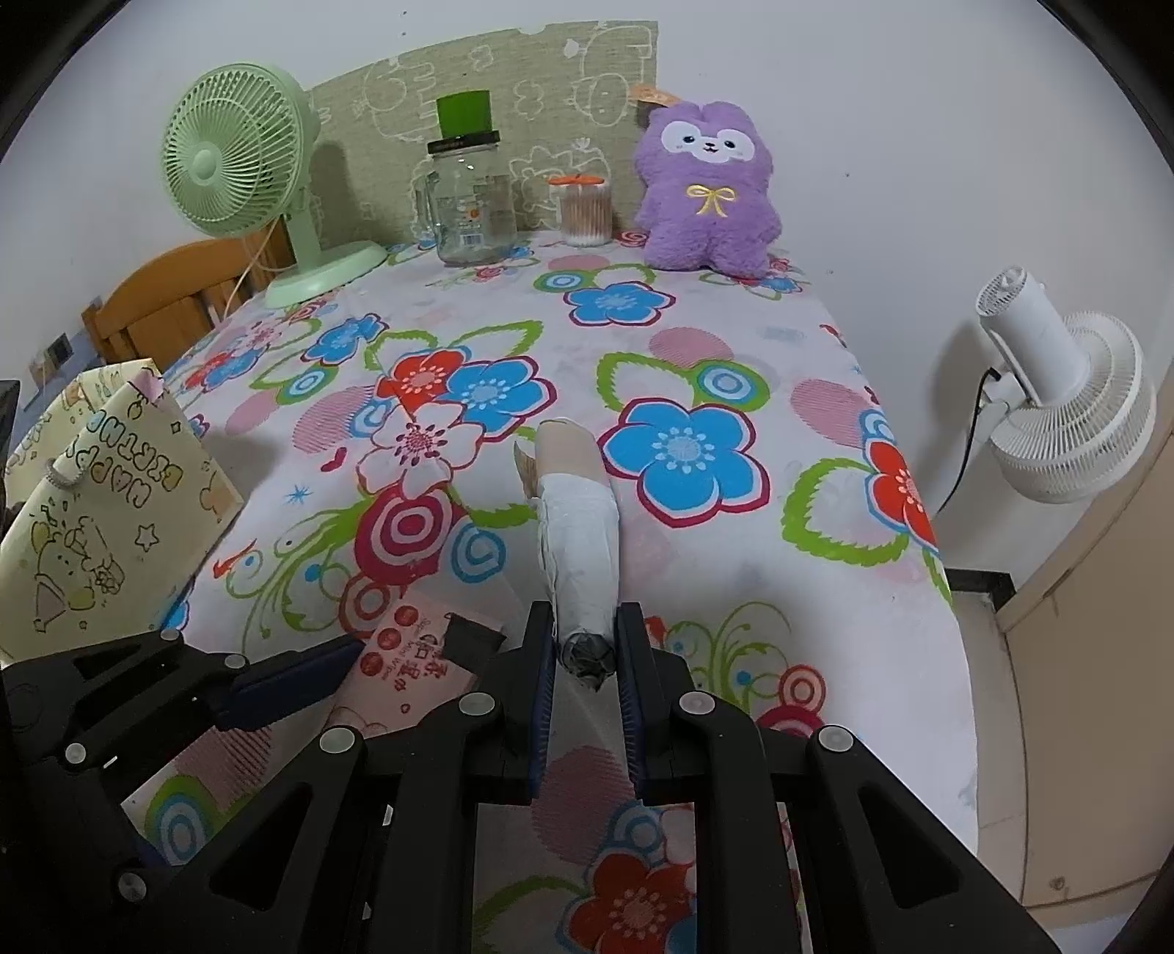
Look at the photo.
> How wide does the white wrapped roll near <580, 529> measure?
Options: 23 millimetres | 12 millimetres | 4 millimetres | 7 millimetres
23 millimetres
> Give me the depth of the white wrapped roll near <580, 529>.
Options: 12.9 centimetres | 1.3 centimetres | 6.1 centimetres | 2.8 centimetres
12.9 centimetres
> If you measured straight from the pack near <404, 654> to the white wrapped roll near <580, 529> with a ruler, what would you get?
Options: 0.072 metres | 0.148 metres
0.072 metres
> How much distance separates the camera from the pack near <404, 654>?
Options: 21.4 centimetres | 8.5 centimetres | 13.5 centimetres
13.5 centimetres
